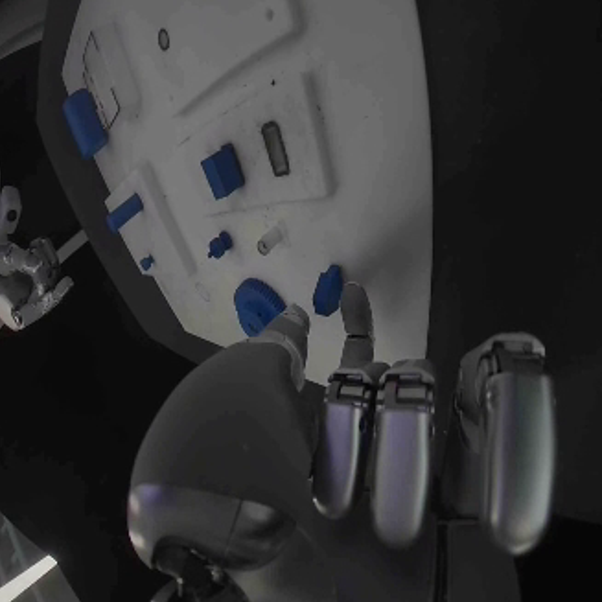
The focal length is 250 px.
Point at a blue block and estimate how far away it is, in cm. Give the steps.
Location: (223, 172)
Edges: (216, 153), (231, 192)
Span in the image = √((231 - 216)² + (192 - 153)²) = 42 px
Physical span ≈ 2.1 cm
Distance from the camera = focal length · physical span / span in the image = 250 · 2.1 / 42 = 12.5 cm
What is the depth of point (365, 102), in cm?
8.9
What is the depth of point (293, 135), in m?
0.107
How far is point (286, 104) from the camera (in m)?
0.099
